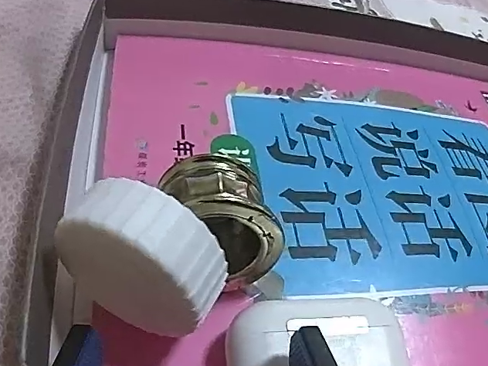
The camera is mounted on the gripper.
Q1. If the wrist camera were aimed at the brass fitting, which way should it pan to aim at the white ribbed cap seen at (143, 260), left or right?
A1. left

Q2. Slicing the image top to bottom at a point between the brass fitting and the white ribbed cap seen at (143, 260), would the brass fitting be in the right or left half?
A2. right

